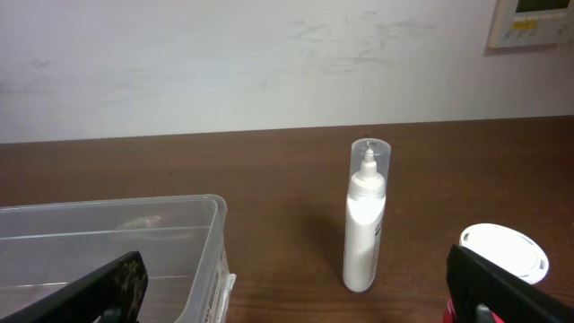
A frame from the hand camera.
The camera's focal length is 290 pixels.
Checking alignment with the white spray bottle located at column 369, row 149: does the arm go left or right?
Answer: Right
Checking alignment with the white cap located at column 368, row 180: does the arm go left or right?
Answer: Right
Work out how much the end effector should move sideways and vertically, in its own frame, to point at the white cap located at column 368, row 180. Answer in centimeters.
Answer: Right by 6.1 cm; down by 3.1 cm
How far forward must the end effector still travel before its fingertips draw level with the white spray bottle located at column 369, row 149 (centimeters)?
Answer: 13.1 cm
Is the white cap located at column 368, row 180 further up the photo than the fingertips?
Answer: Yes
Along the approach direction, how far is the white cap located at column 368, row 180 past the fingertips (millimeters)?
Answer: 116 mm
